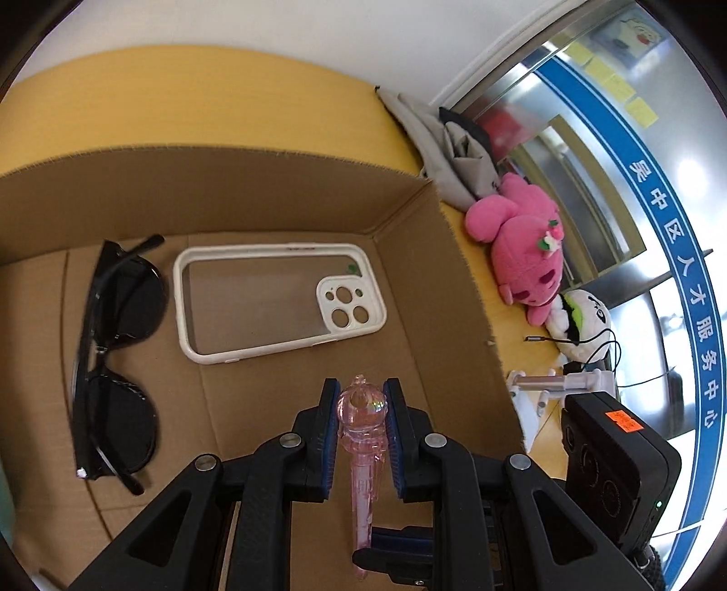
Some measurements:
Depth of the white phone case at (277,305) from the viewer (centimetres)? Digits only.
18.4

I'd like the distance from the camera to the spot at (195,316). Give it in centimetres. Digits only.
15.1

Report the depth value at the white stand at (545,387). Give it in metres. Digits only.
0.262

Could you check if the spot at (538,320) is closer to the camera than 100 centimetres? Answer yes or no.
Yes.

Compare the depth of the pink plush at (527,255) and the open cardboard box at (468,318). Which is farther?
pink plush

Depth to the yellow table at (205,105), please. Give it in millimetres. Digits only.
225

